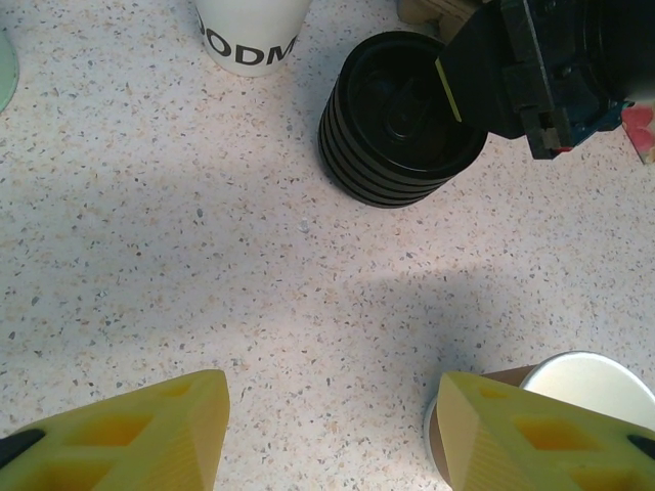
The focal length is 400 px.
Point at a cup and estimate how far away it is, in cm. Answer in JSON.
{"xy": [249, 35], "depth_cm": 23.4}
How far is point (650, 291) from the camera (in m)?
0.312
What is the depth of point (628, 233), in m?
0.324
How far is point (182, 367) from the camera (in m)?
0.212
